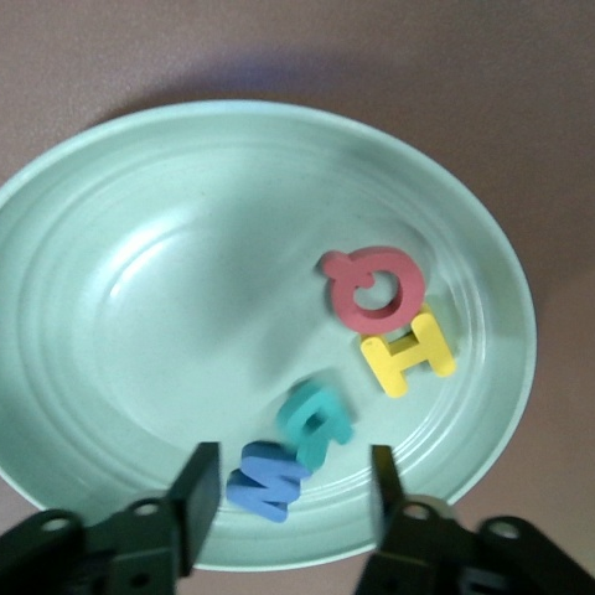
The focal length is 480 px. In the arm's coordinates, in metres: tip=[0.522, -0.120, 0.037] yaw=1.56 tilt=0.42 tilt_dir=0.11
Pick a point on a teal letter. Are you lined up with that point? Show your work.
Teal letter: at (316, 423)
Spot straight below the gripper: (294, 429)
Gap right in the picture ≈ 0.009 m
Gap up in the picture ≈ -0.002 m
Picture right, in the arm's axes = (cos(yaw), sin(yaw)) = (cos(1.56), sin(1.56)) = (0.011, 1.000)
Picture up, in the arm's axes = (-sin(yaw), cos(yaw)) = (-1.000, 0.011)
Move = gap right · picture right + gap up · picture up = 0.009 · (0.011, 1.000) + (-0.002) · (-1.000, 0.011) = (0.002, 0.009) m
Target = tip + move = (0.522, -0.120) + (0.002, 0.009) = (0.524, -0.111) m
Distance to move = √(0.002² + 0.009²) = 0.009 m
Lined up (within 0.02 m)? 0.009 < 0.02, so yes
